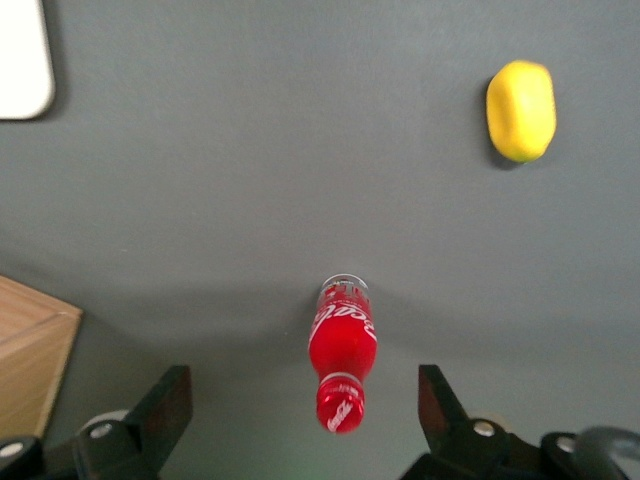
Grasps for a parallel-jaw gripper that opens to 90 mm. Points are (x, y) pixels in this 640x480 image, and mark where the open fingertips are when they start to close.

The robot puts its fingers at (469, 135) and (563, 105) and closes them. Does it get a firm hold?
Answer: Yes

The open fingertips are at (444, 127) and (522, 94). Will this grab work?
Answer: No

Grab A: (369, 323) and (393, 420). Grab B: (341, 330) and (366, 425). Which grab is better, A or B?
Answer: B

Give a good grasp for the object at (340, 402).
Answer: [[278, 368], [399, 399]]

